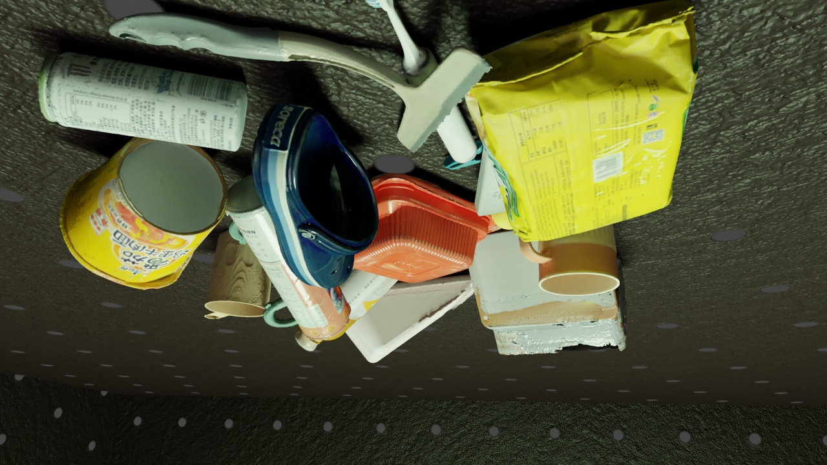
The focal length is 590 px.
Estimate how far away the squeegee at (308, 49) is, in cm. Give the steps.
Edge pixels: (110, 27), (489, 70)
True span parallel to the image plane ~ 28.0 cm
Span in the image = sqrt((489 - 110)**2 + (70 - 27)**2) = 381 px
Depth = focal length * true span / span in the image = 590 * 28.0 / 381 = 43.4 cm
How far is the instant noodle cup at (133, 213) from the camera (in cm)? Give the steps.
Edge pixels: (60, 213), (224, 213)
True span parallel to the image plane ~ 16.4 cm
Span in the image = 224 - 60 = 164 px
Depth = focal length * true span / span in the image = 590 * 16.4 / 164 = 59.0 cm
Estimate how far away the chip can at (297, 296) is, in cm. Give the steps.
Edge pixels: (239, 180), (336, 334)
True span parallel to the image plane ~ 21.1 cm
Span in the image = sqrt((336 - 239)**2 + (334 - 180)**2) = 182 px
Depth = focal length * true span / span in the image = 590 * 21.1 / 182 = 68.4 cm
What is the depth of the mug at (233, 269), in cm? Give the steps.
Edge pixels: (227, 230), (227, 316)
True span parallel to the image plane ~ 12.0 cm
Span in the image = 316 - 230 = 86 px
Depth = focal length * true span / span in the image = 590 * 12.0 / 86 = 82.3 cm
